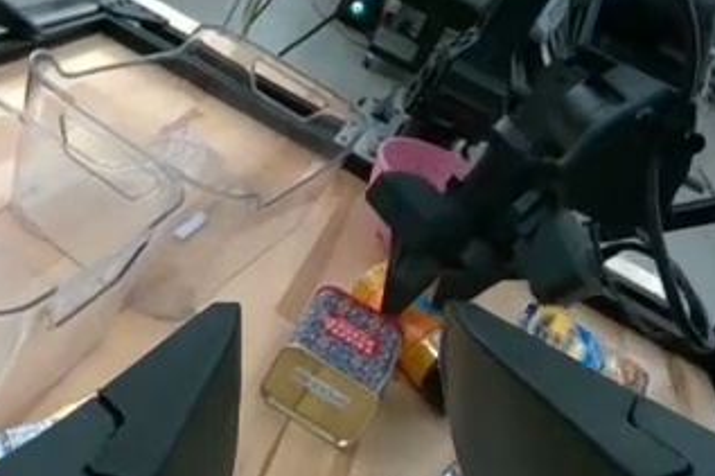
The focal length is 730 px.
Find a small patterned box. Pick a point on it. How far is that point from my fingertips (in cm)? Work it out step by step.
Where the fingertips would meet: at (349, 331), depth ≈ 11.0 cm
Small patterned box: at (332, 368), depth ≈ 41.7 cm
Forward = object depth - fingertip depth = 41.7 - 11.0 = 30.7 cm
Right of the fingertips ≈ 1.9 cm
Down from the fingertips ≈ 7.5 cm
Straight-line distance = sqrt(forward^2 + right^2 + down^2) = sqrt(30.7^2 + 1.9^2 + 7.5^2) = 31.7 cm
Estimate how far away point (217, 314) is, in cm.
10.0
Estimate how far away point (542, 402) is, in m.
0.074
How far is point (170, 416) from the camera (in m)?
0.070
